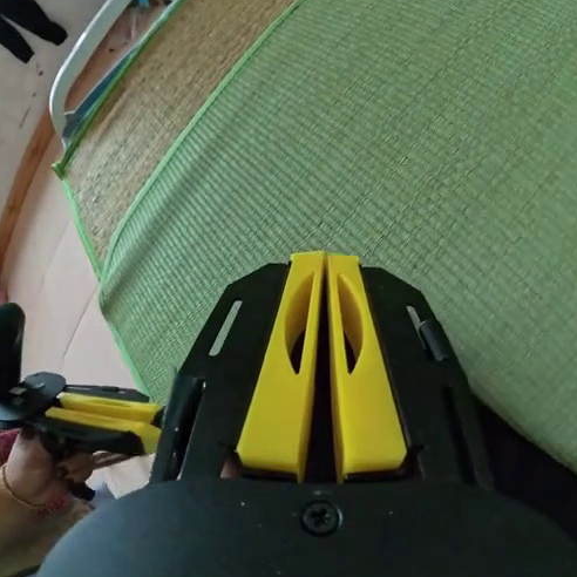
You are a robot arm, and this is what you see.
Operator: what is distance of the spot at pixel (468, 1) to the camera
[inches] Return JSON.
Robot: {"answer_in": 8.7}
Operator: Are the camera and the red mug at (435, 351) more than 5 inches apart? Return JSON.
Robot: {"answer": null}
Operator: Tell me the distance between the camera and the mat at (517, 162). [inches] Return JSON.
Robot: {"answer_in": 8.3}
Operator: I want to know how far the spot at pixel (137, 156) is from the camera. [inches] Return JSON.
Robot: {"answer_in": 17.3}
